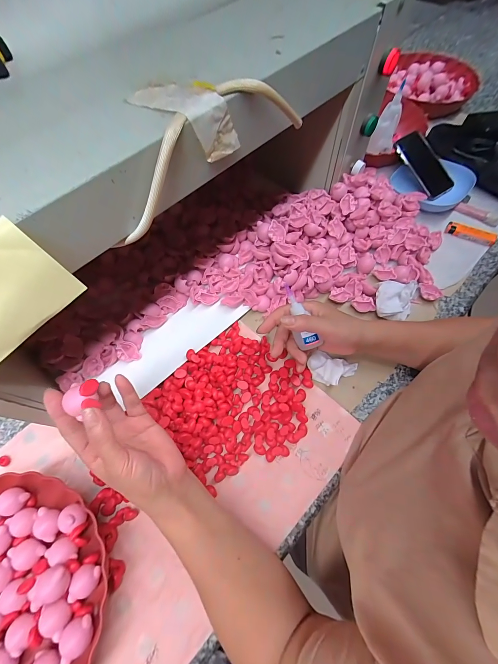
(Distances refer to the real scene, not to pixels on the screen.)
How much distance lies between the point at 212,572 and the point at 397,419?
244 mm

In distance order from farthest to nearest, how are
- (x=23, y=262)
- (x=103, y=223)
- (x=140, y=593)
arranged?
1. (x=140, y=593)
2. (x=103, y=223)
3. (x=23, y=262)

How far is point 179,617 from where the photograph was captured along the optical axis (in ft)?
0.998

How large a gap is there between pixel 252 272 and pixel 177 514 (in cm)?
34.0

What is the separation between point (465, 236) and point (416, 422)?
0.421 metres

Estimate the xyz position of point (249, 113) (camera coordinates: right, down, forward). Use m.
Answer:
(0.000, -0.214, 0.273)

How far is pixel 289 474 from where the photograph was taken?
360 mm

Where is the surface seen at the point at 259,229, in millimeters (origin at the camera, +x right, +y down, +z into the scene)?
(18, -173, 470)

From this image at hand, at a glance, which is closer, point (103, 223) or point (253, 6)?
point (103, 223)

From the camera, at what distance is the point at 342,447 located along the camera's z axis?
37.2 centimetres

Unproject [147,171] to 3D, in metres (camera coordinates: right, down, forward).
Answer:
(-0.085, -0.134, 0.232)

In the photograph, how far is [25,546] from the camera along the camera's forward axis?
32.0 cm

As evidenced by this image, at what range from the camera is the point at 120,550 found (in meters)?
0.331

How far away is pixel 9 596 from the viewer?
294 mm

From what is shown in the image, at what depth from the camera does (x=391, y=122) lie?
0.562 m

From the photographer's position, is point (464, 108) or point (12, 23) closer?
point (12, 23)

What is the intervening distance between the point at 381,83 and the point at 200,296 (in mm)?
395

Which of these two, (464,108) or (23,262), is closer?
(23,262)

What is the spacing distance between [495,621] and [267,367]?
31.3 cm

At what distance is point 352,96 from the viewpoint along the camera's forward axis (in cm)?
38.2

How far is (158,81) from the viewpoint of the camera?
25.6cm

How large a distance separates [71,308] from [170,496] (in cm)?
32.6

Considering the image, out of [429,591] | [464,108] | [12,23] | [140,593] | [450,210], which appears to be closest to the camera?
[429,591]
